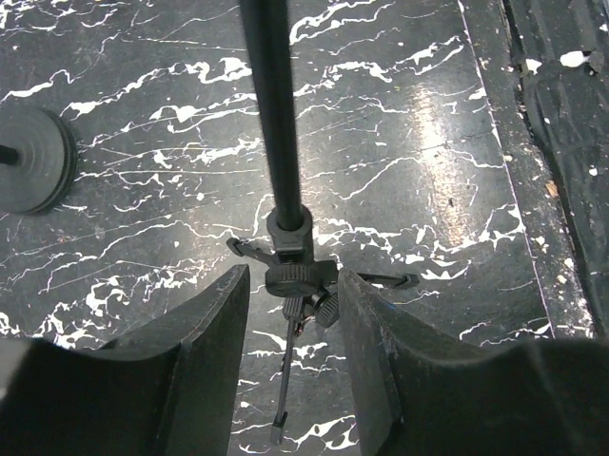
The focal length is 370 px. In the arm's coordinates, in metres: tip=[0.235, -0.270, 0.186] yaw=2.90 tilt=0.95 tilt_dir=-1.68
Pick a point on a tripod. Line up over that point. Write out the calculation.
Tripod: pixel (299, 279)
Going straight down, the gripper lands at: (304, 272)
Gap right in the picture ~ -0.002 m
Gap up in the picture ~ -0.004 m
Picture right, in the arm's axes = (cos(yaw), sin(yaw)) = (cos(2.90), sin(2.90)) = (-0.971, 0.239)
Picture up, in the arm's axes = (-sin(yaw), cos(yaw)) = (-0.239, -0.971)
Move = gap right * picture right + gap up * picture up = -0.002 * (-0.971, 0.239) + (-0.004) * (-0.239, -0.971) = (0.003, 0.003) m
New position = tip + move = (0.235, -0.270) + (0.003, 0.003) = (0.238, -0.267) m
Distance to move = sqrt(0.003**2 + 0.003**2) = 0.004 m
Lined up before moving (within 0.02 m)? 0.004 < 0.02, so yes
